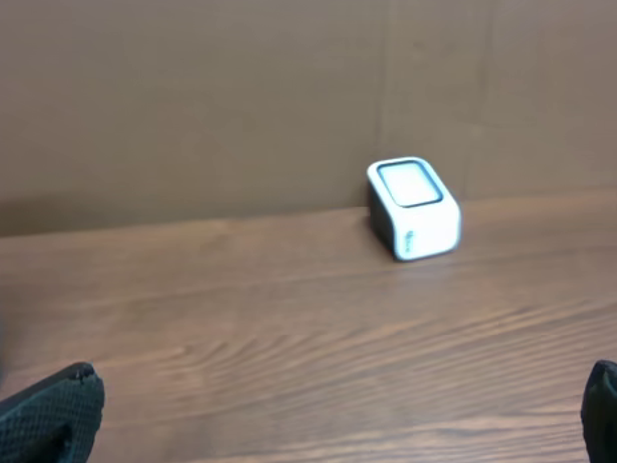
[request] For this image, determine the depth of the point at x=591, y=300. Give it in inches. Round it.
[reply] 18 in.
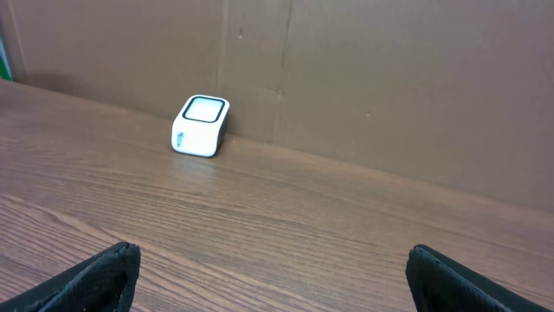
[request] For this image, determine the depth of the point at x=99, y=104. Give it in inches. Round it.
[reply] 29 in.
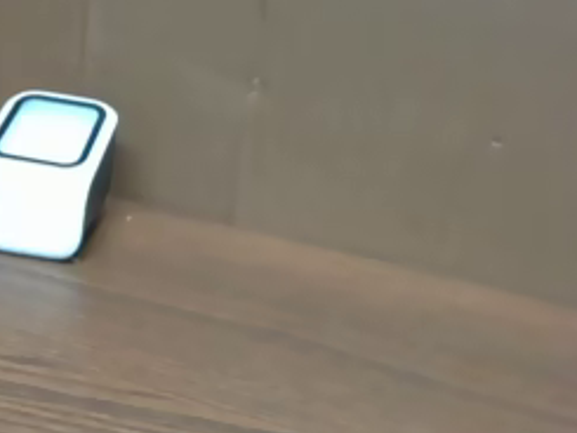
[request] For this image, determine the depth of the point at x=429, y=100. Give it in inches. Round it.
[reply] 23 in.
